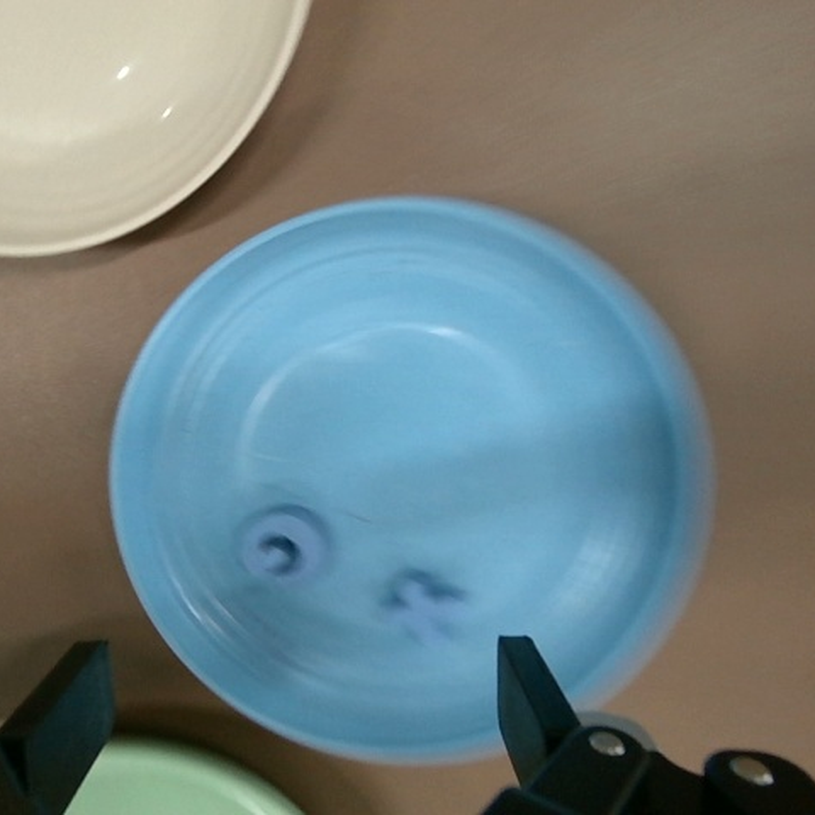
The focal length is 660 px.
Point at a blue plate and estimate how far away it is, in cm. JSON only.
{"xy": [479, 325], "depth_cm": 22.6}
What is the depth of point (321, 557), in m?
0.247
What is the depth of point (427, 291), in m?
0.223
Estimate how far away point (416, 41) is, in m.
0.216
